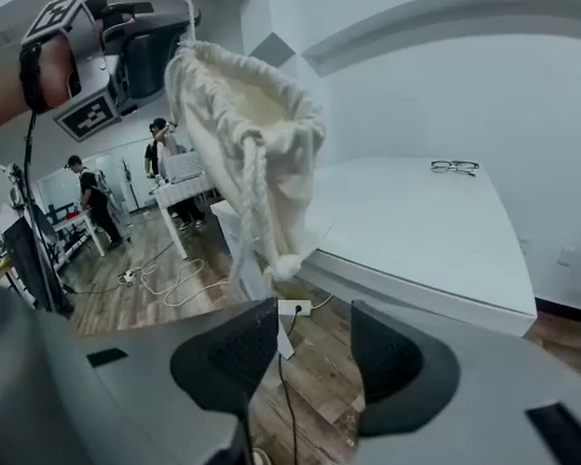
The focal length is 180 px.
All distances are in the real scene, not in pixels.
Say how far the spot at pixel 180,276 is from the spot at pixel 331,305.
Answer:
143.7cm
how far away is the spot at pixel 428,94 from the camera in this shot
Answer:
58.7cm
What's the camera's distance to the spot at pixel 180,276?
Answer:
167.3cm
depth of the spot at pixel 474,123
Answer:
48.9cm
how far behind the spot at pixel 405,73, depth-wise, is the spot at pixel 331,305?
Answer:
46.1cm
Determine whether the spot at pixel 453,130 is positioned farther from the camera than the spot at pixel 373,78. Write 1 for yes and 0 for no.
Answer:
0
Kindly provide the distance between the spot at pixel 373,78 and the spot at pixel 428,94.
Answer:
33.5cm
